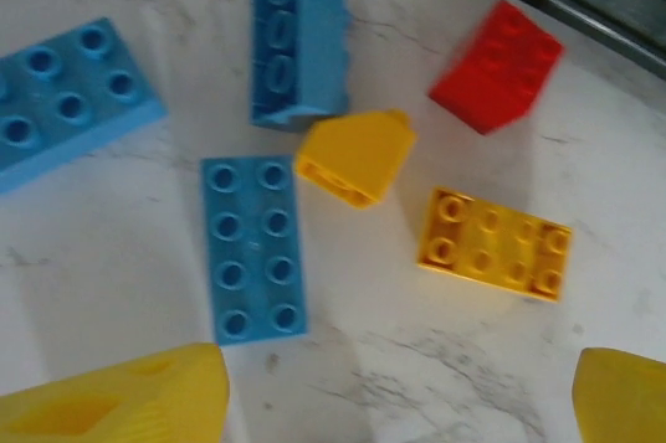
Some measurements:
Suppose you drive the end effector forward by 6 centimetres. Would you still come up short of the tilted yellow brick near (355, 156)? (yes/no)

Yes.

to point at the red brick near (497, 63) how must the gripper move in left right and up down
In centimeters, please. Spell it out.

Three centimetres to the right, four centimetres up.

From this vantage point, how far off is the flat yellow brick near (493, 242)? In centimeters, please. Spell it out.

Nineteen centimetres.

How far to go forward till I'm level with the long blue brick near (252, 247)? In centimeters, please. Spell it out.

Seven centimetres.

